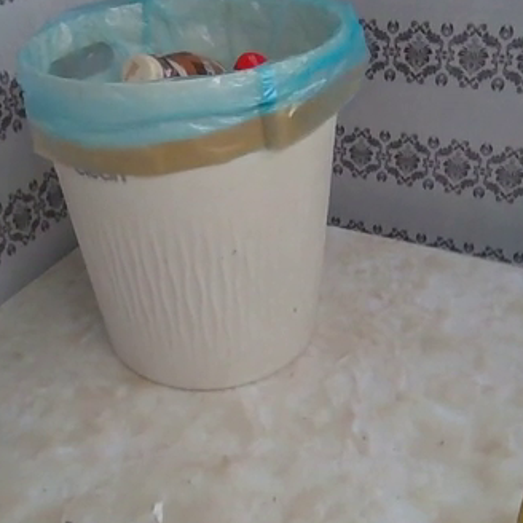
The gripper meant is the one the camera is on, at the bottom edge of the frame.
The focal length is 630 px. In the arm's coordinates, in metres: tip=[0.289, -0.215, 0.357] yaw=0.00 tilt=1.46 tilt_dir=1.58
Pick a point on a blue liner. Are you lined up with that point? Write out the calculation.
Blue liner: pixel (316, 58)
Going straight down, the gripper lands: below the picture
Error right in the picture ≈ 0.073 m
Error up in the picture ≈ 0.378 m
Picture right, in the arm's axes = (cos(yaw), sin(yaw)) = (cos(0.00), sin(0.00)) = (1.000, 0.000)
Picture up, in the arm's axes = (-sin(yaw), cos(yaw)) = (0.000, 1.000)
Move = error right × picture right + error up × picture up = 0.073 × (1.000, 0.000) + 0.378 × (0.000, 1.000) = (0.073, 0.378) m
New position = tip + move = (0.289, -0.215) + (0.073, 0.378) = (0.362, 0.163) m
Length of the move = √(0.073² + 0.378²) = 0.385 m
Lined up (within 0.02 m)? 0.385 ≥ 0.02, so no
